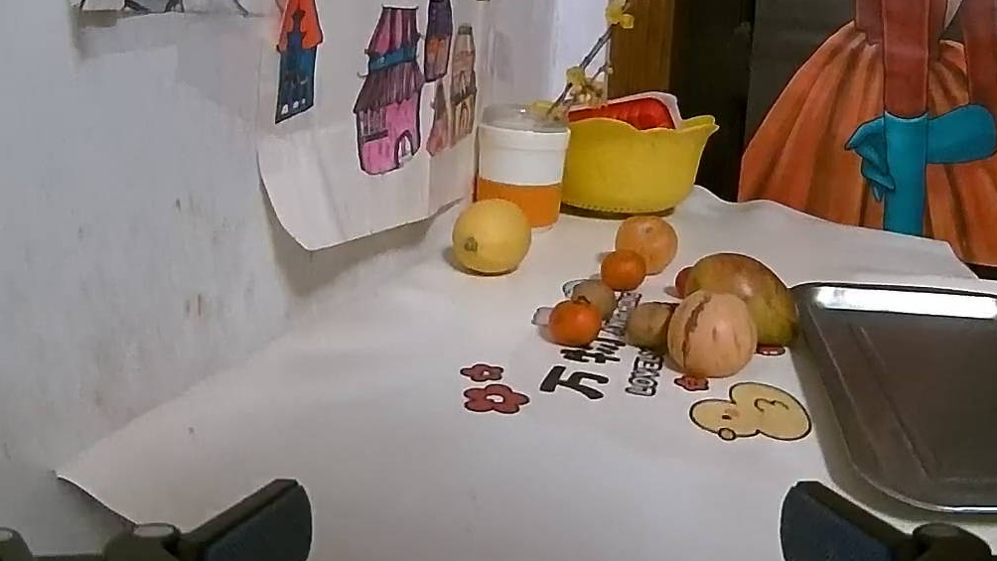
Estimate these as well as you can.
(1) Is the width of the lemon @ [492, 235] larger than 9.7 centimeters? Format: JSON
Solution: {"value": false}
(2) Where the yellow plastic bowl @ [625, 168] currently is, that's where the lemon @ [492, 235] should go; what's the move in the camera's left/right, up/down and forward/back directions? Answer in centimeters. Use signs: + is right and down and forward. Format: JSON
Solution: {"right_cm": 11.4, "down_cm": -8.4, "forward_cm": 18.3}
